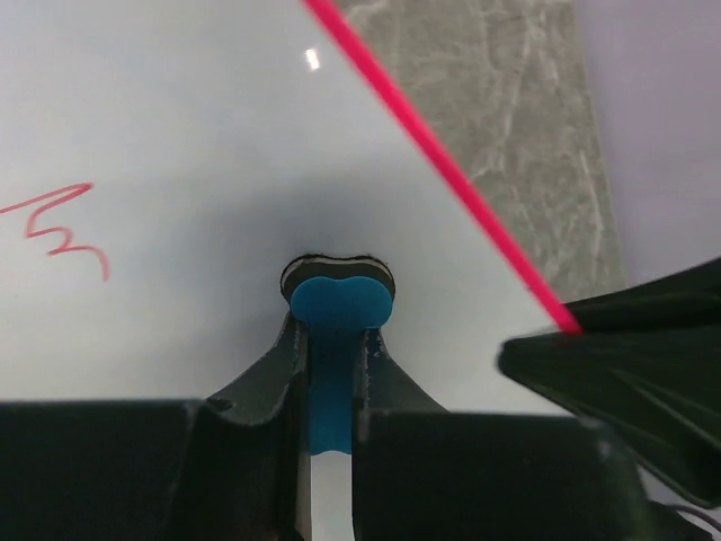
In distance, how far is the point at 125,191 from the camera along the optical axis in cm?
12.9

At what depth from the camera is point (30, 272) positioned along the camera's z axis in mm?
139

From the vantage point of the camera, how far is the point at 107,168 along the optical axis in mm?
126

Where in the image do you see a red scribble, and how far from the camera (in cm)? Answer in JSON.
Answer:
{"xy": [62, 225], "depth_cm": 13.3}

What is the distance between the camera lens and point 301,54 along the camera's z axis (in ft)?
0.36

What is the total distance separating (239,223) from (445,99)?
33.9 centimetres

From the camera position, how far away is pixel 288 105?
120mm

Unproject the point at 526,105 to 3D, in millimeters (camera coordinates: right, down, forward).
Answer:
(182, -182, 474)

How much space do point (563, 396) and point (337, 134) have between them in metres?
0.12

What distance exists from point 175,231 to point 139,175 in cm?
1.9

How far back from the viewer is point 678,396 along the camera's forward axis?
0.454 ft

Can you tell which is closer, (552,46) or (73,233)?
(73,233)

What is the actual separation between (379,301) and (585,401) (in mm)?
86

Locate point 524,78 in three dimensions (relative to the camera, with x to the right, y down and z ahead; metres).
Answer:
(0.179, -0.211, 0.472)

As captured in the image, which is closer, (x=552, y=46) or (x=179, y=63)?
(x=179, y=63)

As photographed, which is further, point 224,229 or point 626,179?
point 626,179

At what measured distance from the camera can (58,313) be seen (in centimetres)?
14.6

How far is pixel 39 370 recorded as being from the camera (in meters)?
0.15
